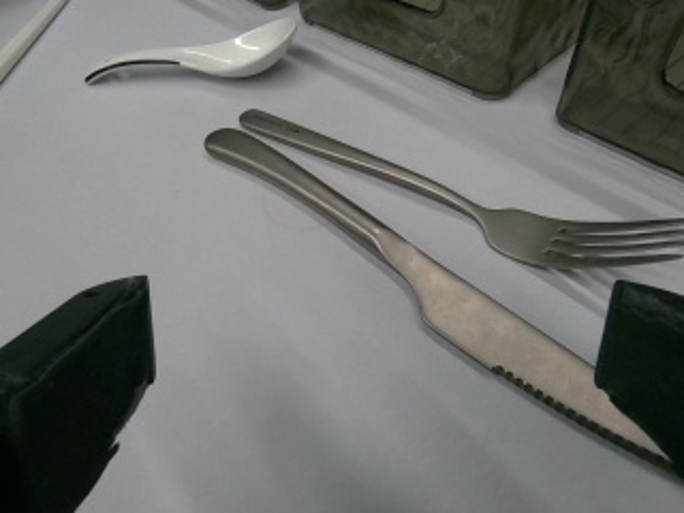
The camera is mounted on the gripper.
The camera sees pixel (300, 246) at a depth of 17.8 cm.
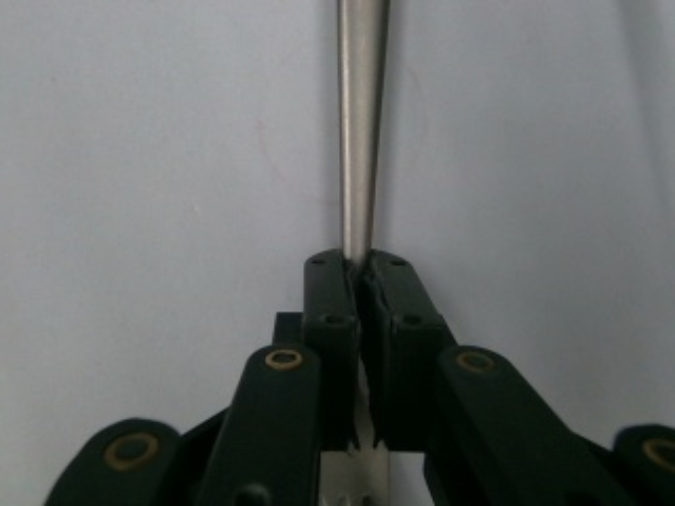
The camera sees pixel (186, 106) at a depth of 10.9 cm.
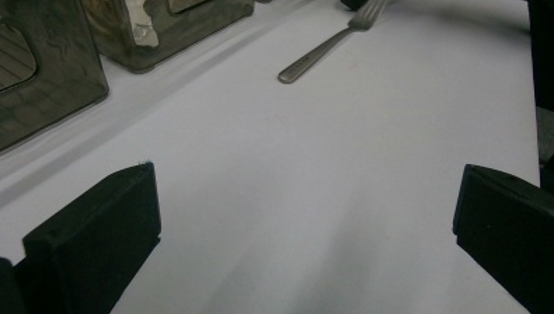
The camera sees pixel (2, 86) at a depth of 14.4 cm.
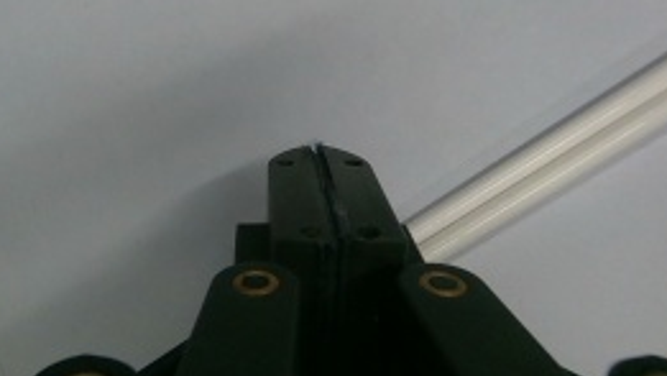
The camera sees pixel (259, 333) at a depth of 6.2 cm.
